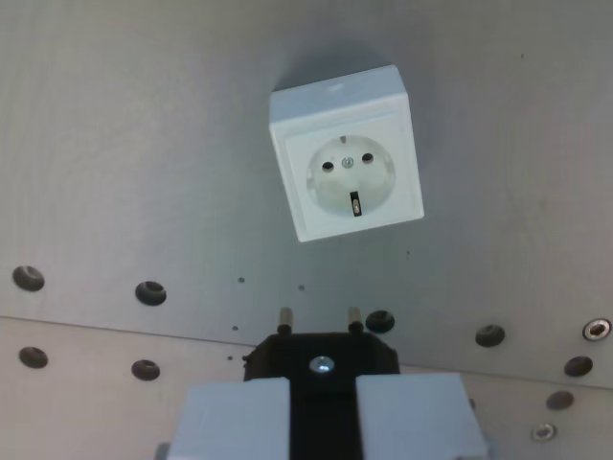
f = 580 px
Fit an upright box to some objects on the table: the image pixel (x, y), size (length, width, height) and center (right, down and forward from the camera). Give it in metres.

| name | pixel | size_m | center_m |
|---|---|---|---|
| white power socket | [345, 149] | [0.061, 0.060, 0.051] | [0.019, -0.038, 0.278] |

